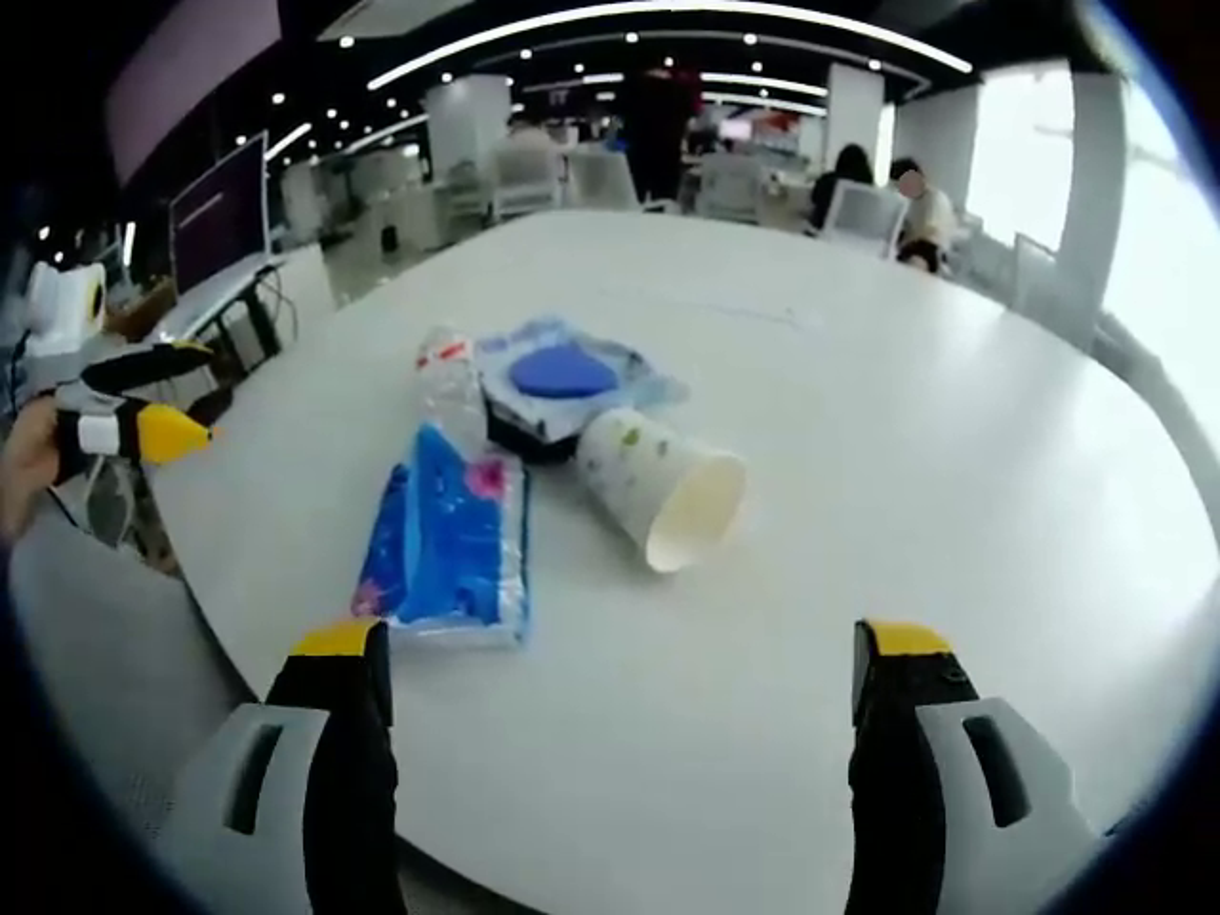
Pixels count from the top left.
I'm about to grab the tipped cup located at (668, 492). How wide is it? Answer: approx. 2.2 inches
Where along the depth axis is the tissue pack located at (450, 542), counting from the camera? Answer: approx. 8.5 inches
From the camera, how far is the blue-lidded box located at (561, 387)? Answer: approx. 11.3 inches
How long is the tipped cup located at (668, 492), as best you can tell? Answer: approx. 3.7 inches
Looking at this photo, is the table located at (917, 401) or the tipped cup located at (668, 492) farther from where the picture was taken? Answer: the table
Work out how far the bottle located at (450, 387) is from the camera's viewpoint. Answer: approx. 10.5 inches
